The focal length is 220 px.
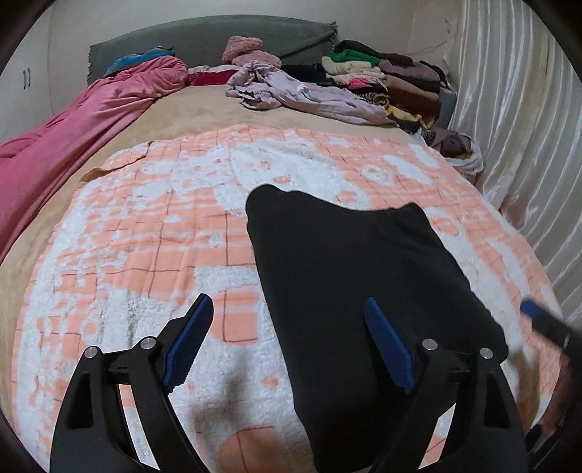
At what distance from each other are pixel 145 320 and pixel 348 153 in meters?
0.461

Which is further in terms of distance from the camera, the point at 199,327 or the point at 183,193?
the point at 183,193

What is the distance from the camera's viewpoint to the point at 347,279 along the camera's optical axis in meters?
0.169

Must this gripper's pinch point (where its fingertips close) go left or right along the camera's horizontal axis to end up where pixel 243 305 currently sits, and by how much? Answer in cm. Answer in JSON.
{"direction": "left", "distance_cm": 3.9}

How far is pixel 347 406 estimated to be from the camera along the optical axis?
0.339ft

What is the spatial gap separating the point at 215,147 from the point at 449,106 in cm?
187.0

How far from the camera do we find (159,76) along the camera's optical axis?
0.816m

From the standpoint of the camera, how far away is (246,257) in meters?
0.222

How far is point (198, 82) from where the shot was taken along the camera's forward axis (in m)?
1.126

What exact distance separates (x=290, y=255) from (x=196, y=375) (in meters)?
0.127

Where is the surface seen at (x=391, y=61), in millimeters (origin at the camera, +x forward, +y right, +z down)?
(1170, 784, -1363)

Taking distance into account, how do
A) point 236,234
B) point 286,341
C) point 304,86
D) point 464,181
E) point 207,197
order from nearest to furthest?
1. point 286,341
2. point 236,234
3. point 207,197
4. point 464,181
5. point 304,86

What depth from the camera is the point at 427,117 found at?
1.333 metres

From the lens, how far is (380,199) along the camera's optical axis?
1.088 feet

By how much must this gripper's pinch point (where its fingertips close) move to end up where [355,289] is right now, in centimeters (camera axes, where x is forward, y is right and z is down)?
(3.2, 5.1, 0.3)

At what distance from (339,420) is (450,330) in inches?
4.19

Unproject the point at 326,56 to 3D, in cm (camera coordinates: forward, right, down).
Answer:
(138.9, 31.5, -153.6)

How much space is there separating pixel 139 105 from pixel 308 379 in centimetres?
103.6

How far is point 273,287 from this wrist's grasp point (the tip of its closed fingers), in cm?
4.3

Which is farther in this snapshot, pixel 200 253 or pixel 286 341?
pixel 200 253

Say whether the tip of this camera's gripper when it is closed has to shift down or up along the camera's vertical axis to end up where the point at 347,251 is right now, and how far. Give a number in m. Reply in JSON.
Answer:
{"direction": "up", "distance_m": 0.024}

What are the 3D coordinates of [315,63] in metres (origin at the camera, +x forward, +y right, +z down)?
(1.349, 0.209, -1.379)

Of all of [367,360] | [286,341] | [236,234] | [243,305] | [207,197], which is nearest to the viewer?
[367,360]

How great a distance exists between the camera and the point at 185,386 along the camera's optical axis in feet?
0.425

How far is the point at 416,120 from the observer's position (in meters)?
1.320

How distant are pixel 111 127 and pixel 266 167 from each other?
596mm

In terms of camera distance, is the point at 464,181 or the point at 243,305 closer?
the point at 243,305
